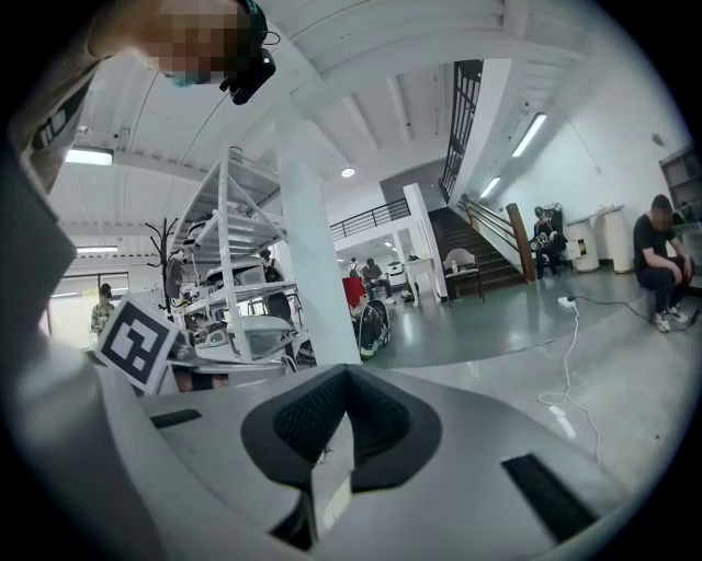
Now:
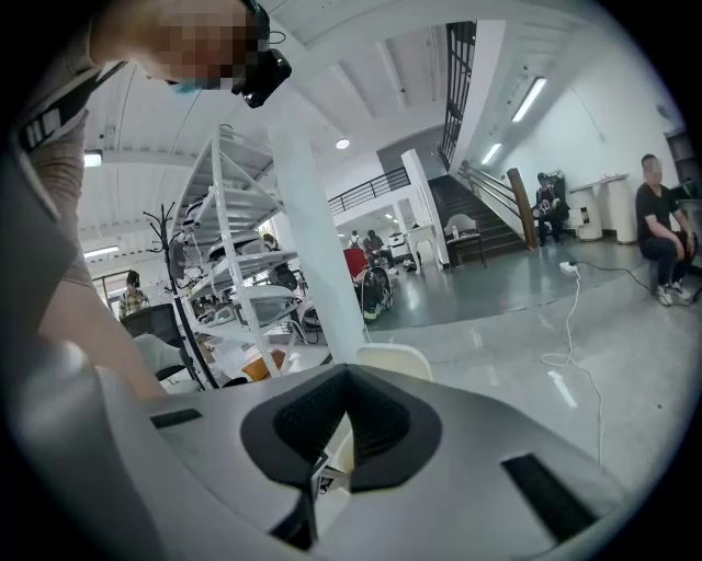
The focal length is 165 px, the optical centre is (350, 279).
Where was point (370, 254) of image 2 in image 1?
[368, 283]
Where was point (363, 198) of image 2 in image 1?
[364, 226]
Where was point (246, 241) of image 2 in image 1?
[245, 268]
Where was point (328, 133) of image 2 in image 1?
[335, 161]
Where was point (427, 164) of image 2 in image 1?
[427, 197]
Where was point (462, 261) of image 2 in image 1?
[460, 294]
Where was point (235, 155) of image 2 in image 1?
[242, 178]
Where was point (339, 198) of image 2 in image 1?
[341, 225]
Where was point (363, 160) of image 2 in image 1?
[367, 189]
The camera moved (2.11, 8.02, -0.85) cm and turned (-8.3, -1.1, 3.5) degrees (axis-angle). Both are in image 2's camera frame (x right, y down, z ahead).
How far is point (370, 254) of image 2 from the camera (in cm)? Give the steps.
Same point in image 1: (368, 283)
Lens distortion: small
Corrected for the turn = (368, 283) rotated by (8.3, 1.1, -3.5) degrees = (371, 258)
Disparity in y = 258 − 254 = 4 px, too small to triangulate
Estimated depth ≈ 350.1 cm
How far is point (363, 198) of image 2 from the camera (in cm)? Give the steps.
Same point in image 1: (364, 226)
Lens distortion: small
Corrected for the turn = (364, 226) rotated by (8.3, 1.1, -3.5) degrees = (364, 197)
Disparity in x = 364 − 363 = 1 px, too small to triangulate
Estimated depth ≈ 583.8 cm
